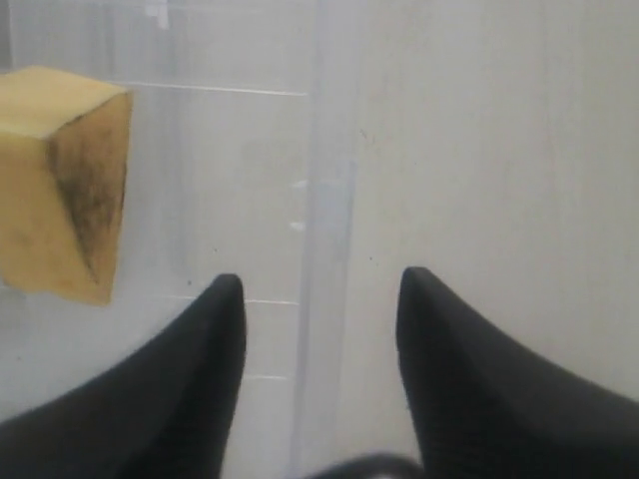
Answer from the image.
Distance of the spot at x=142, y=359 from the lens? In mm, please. ~85 mm
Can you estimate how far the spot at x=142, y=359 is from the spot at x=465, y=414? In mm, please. ~54 mm
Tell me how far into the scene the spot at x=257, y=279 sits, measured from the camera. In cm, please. ~32.0 cm
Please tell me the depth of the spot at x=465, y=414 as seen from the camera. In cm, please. ~7.5 cm
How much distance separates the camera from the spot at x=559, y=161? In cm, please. ~28.5 cm
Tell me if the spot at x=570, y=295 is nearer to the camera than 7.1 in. No
